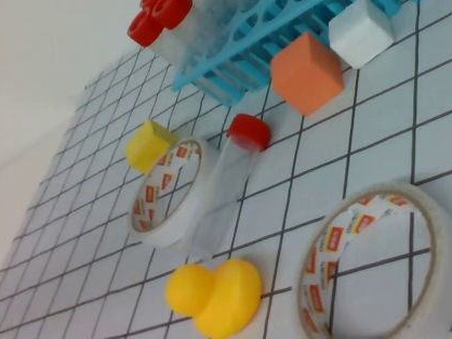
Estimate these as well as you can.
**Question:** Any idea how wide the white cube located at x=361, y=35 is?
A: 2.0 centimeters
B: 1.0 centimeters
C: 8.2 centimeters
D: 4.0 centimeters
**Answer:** D

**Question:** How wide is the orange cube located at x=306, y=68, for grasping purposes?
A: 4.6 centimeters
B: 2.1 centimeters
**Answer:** A

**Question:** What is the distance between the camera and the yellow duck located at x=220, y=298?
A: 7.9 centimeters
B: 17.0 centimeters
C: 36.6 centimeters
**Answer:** C

